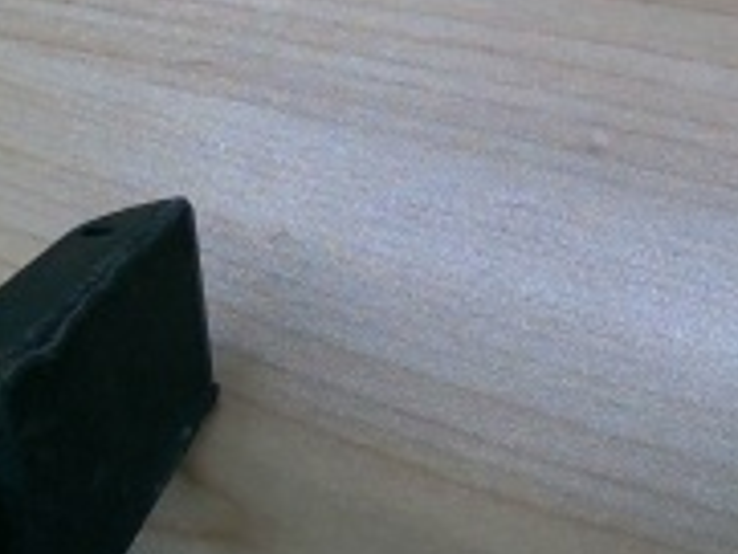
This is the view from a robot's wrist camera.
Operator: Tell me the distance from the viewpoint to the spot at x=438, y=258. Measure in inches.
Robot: About 4.2 inches
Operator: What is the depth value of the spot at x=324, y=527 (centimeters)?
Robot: About 9.6 centimeters
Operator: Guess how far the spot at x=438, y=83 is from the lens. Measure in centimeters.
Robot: About 11.6 centimeters
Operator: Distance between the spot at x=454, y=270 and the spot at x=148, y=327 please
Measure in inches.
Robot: About 1.6 inches
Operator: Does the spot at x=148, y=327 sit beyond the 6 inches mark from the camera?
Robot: Nope
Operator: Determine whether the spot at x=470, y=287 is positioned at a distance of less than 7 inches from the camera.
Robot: Yep
